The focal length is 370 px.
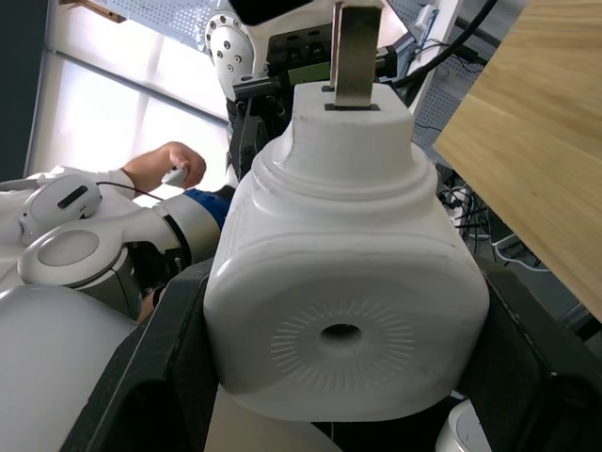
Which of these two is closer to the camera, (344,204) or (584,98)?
(344,204)

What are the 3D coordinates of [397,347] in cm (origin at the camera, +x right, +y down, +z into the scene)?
(2.0, 2.5, 7.6)

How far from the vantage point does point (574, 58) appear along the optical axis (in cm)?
44.5

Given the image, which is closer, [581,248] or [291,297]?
[291,297]

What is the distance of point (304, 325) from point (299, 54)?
0.14 metres

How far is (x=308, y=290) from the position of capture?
2.58 inches

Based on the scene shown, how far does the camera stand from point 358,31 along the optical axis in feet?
0.21

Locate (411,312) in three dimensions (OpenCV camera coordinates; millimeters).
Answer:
(21, 17, 70)

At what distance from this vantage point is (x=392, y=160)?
68mm

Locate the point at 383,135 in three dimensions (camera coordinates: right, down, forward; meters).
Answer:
(0.015, -0.016, 0.066)

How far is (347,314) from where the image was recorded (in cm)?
7.0

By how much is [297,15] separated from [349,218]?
0.491ft

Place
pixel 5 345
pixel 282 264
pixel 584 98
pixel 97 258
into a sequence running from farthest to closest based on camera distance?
pixel 584 98 > pixel 97 258 > pixel 5 345 > pixel 282 264

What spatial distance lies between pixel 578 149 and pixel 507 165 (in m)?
0.09

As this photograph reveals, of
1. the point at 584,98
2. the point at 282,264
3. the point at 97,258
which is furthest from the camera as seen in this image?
the point at 584,98

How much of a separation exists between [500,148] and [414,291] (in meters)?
0.51

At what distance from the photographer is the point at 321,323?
0.07m

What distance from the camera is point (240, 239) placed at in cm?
6.9

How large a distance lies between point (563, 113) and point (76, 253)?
0.53 meters

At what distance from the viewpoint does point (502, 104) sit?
0.53 meters

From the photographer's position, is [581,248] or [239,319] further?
[581,248]

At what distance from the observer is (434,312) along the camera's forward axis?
6.9 cm

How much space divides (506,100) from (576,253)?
28.0 cm
